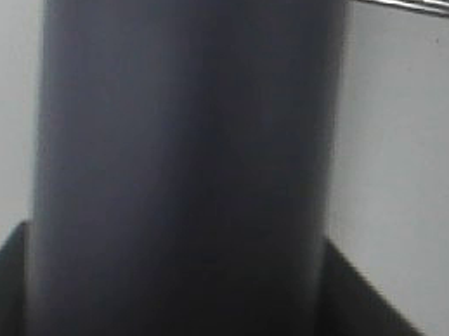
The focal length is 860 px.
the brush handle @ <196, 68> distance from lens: 0.08 metres
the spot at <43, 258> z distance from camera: 0.09 metres
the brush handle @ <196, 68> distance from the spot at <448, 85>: 0.15 metres
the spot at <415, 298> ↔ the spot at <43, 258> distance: 0.15 metres
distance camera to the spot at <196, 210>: 0.08 metres
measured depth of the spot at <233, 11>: 0.08 metres
